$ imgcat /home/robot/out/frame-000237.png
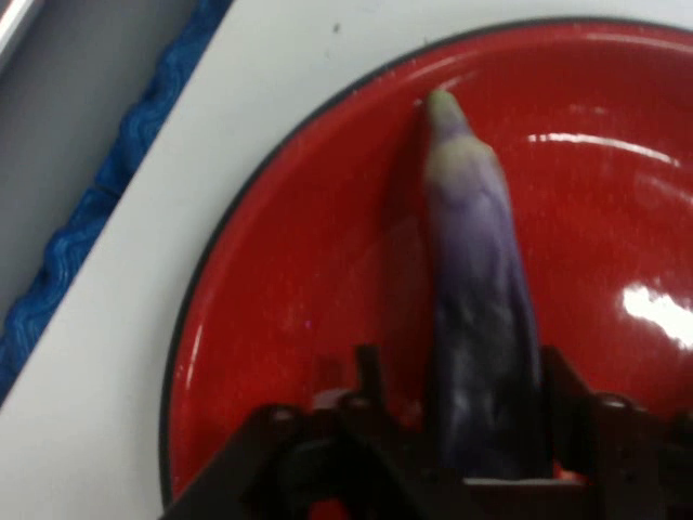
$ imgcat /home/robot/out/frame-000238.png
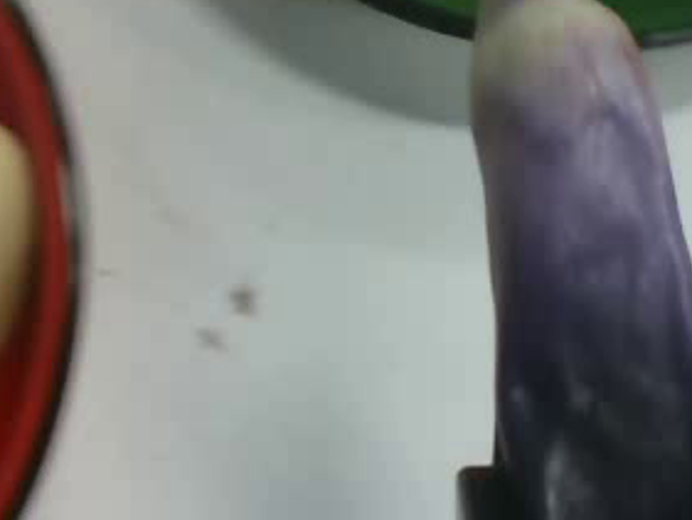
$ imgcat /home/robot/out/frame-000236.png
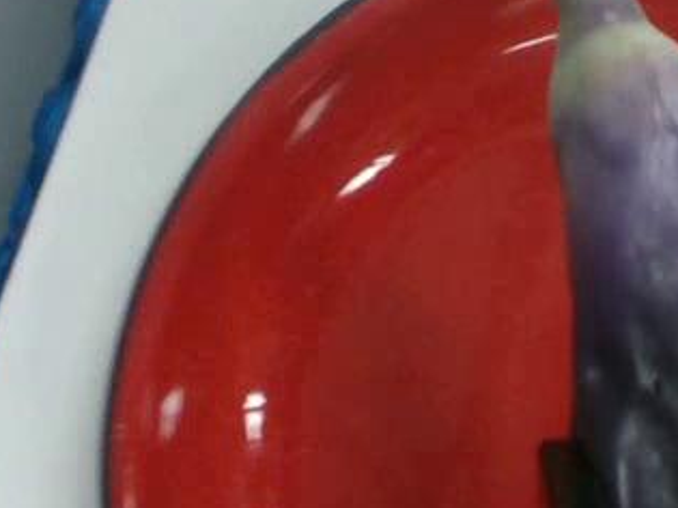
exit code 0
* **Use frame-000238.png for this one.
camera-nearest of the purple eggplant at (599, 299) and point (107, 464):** purple eggplant at (599, 299)
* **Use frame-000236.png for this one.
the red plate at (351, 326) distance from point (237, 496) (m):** 0.048
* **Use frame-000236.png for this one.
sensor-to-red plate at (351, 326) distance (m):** 0.315
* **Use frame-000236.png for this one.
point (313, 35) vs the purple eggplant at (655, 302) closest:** purple eggplant at (655, 302)
